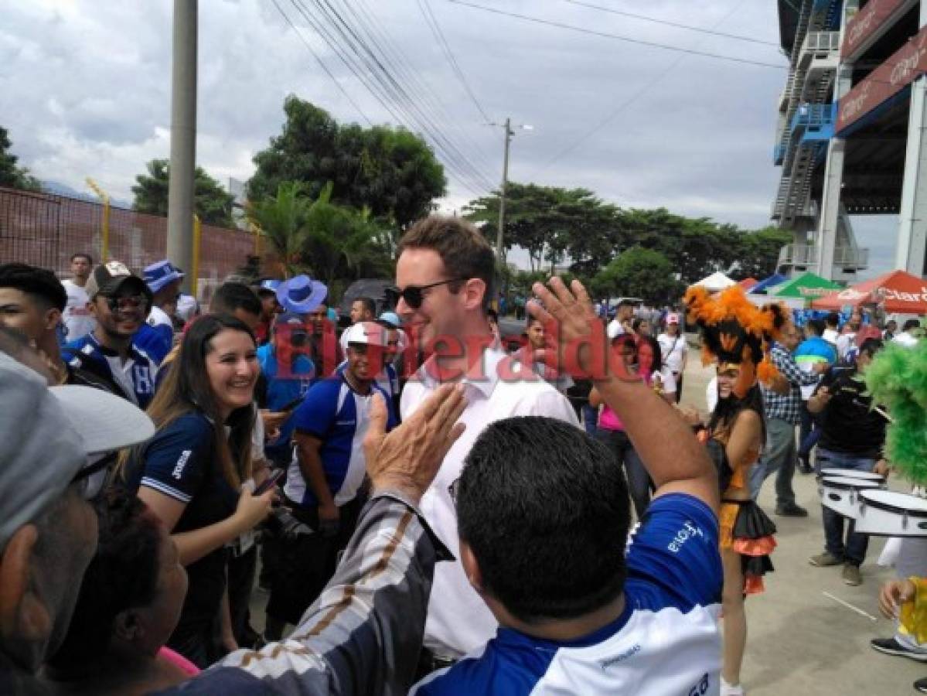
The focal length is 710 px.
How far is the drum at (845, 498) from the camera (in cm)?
434.0
